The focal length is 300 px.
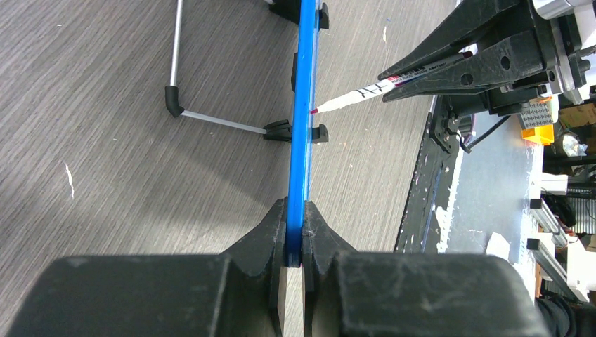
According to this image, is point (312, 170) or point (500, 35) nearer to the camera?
point (500, 35)

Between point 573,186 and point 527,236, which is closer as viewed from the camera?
point 527,236

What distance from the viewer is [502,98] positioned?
1.596ft

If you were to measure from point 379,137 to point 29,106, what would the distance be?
38.0 centimetres

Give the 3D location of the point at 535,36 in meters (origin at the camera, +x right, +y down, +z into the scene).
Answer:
(0.121, -0.068, 0.152)

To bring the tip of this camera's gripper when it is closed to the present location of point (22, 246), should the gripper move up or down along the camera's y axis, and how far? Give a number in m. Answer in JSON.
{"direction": "down", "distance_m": 0.031}

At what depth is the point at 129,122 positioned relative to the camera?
0.788ft

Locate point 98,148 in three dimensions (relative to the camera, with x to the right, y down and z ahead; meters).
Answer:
(-0.150, -0.017, 0.225)

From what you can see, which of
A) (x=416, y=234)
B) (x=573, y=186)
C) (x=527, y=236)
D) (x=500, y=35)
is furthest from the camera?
(x=573, y=186)

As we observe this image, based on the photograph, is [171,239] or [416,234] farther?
[416,234]

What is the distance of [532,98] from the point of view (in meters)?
0.45

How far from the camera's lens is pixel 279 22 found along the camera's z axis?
13.49 inches

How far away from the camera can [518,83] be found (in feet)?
0.71

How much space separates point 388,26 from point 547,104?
1.905ft

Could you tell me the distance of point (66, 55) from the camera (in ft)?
0.72

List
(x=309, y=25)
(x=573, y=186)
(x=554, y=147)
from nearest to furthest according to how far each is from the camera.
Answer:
(x=309, y=25) → (x=554, y=147) → (x=573, y=186)

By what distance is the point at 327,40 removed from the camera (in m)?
0.39

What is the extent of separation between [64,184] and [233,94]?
0.521 feet

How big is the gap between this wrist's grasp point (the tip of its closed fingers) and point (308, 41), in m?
0.07

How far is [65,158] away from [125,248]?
0.08 metres

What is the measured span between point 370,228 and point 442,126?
26.2cm

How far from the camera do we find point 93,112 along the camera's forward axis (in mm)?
225

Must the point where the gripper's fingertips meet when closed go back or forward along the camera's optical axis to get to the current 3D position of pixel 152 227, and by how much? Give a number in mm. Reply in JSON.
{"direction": "forward", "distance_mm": 94}

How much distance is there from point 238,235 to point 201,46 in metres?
0.18

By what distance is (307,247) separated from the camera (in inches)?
3.43

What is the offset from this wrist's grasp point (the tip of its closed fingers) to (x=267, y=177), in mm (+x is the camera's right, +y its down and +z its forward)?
(-29, -10, 165)

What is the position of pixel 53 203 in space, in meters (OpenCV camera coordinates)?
(-0.168, 0.023, 0.206)
